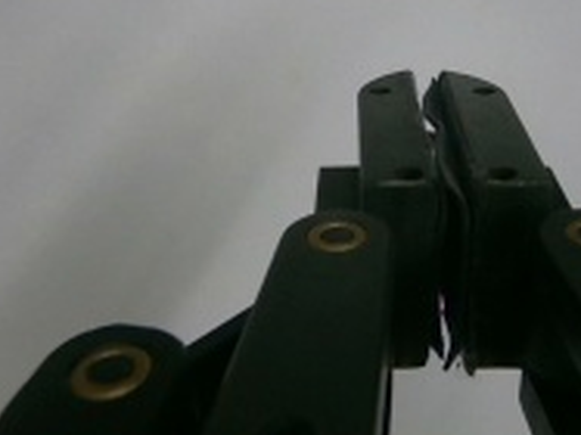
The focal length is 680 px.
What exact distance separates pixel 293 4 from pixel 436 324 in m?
0.126

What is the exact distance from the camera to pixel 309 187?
184mm

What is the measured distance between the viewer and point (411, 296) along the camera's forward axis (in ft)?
0.289

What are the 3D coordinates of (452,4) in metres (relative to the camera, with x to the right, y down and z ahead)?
(0.051, -0.066, 0.202)

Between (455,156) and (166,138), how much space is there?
0.326 feet

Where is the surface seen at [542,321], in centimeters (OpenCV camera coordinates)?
(3.1, 1.3, 8.1)

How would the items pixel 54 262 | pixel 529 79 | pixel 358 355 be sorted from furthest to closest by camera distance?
pixel 529 79, pixel 54 262, pixel 358 355

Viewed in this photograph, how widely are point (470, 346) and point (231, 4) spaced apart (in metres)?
0.130

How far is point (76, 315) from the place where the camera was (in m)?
0.168

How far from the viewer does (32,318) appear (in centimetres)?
16.7

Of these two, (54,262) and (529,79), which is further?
(529,79)

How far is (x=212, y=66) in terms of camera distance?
183 mm

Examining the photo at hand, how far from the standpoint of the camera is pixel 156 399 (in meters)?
0.062

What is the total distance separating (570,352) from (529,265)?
0.016m

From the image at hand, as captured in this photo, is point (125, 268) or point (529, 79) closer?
point (125, 268)

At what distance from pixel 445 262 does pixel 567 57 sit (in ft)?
0.478

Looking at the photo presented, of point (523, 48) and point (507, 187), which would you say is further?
point (523, 48)

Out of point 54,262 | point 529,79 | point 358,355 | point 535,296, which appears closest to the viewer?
point 358,355

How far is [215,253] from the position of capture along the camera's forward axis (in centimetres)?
17.7

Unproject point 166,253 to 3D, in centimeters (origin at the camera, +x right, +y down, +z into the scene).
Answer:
(-3.0, 0.8, 17.5)

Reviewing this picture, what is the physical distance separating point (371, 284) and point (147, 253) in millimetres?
111

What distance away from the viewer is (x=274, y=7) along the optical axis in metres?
0.189

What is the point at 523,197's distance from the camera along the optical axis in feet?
0.272
